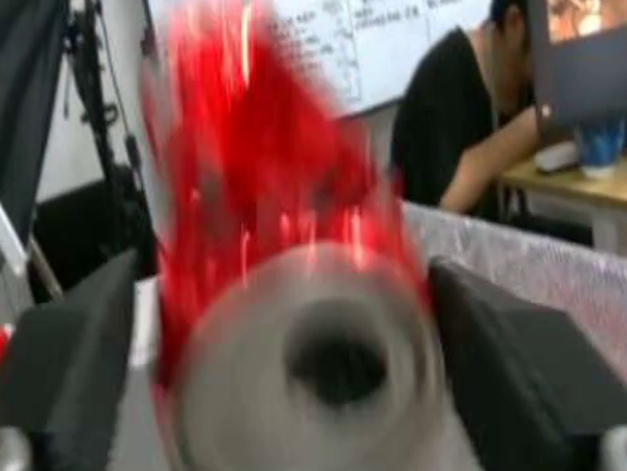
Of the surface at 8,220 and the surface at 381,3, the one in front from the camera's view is the surface at 8,220.
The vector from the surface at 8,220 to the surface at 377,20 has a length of six feet.
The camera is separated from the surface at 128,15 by eight feet.
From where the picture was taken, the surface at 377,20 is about eight feet away.
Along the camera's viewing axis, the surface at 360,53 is eight feet out.
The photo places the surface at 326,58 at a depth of eight feet.
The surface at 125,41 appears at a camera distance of eight feet.
